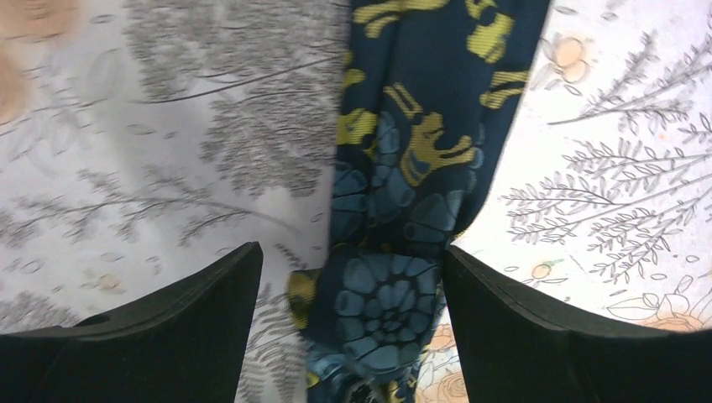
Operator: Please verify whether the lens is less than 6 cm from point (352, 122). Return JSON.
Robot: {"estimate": false}
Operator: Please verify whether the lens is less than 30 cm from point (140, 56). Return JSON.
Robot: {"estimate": true}
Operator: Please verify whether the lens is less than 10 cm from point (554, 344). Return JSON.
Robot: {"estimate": true}
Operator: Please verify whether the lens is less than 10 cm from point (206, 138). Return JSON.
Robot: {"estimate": false}
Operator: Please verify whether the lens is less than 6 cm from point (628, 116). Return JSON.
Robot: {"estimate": false}
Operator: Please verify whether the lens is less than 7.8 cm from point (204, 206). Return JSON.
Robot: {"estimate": false}
